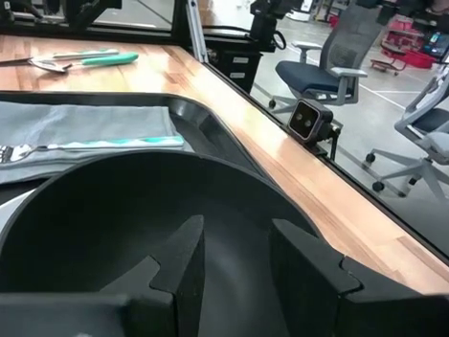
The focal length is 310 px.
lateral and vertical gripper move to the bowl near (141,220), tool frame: 6 centimeters left, 4 centimeters down
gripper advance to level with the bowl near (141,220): 9 centimeters
